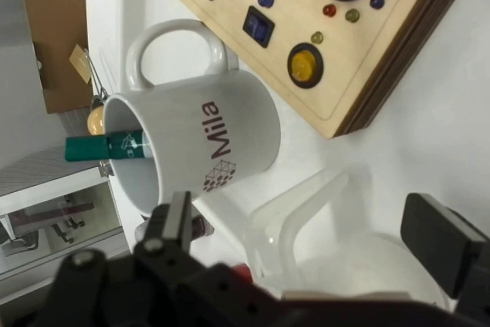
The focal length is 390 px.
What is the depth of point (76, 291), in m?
0.095
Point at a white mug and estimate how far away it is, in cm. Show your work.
Pixel: (205, 116)
Opposite edges: (152, 26), (213, 190)
Size in the image = sqrt((213 - 152)**2 + (190 - 26)**2) = 175 px
Physical size ~ 11.4 cm
Distance from the camera = focal length * physical size / size in the image = 390 * 11.4 / 175 = 25.4 cm
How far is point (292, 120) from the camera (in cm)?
26.6
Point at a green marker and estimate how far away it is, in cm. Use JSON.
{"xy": [120, 144], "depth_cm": 27.3}
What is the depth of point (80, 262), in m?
0.106
